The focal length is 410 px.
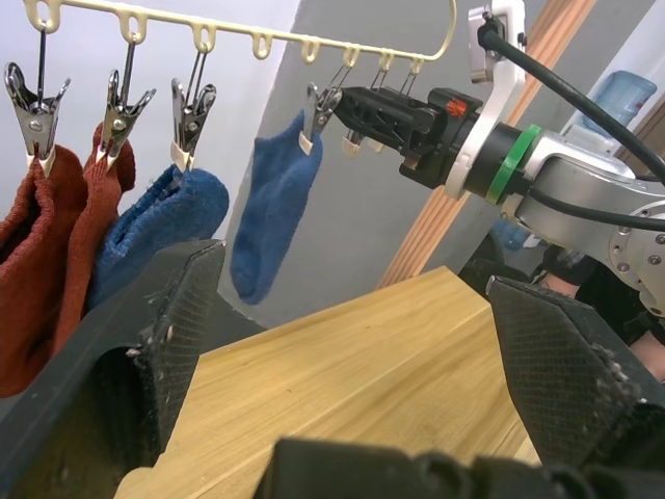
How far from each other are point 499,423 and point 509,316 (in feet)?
1.308

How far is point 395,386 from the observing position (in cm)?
44.2

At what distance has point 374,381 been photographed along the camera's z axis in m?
0.442

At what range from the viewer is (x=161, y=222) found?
228mm

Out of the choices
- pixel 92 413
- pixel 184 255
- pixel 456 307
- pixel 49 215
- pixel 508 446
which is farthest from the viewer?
pixel 456 307

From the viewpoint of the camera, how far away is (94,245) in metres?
0.216

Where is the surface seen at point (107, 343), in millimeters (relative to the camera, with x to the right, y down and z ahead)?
(-32, 13, 61)

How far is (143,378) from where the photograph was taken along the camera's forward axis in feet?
0.206

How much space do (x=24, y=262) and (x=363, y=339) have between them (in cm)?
36.5

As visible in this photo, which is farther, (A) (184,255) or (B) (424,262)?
(B) (424,262)

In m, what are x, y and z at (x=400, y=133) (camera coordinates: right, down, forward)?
(0.046, -0.075, 0.255)

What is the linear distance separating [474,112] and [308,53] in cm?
10.6

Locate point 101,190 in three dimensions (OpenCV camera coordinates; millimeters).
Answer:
(-113, -32, 208)

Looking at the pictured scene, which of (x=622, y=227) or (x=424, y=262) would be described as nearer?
(x=622, y=227)

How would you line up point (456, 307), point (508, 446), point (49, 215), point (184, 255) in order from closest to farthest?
point (184, 255)
point (49, 215)
point (508, 446)
point (456, 307)

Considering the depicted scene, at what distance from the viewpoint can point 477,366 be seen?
0.495m

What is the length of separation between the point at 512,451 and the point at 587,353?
405 mm

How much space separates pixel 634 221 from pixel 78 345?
0.797 feet

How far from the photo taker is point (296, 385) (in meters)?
0.412

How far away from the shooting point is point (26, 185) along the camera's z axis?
0.618ft

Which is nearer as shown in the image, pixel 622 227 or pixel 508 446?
pixel 622 227

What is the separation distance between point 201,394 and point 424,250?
1.346ft

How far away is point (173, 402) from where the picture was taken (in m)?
0.074
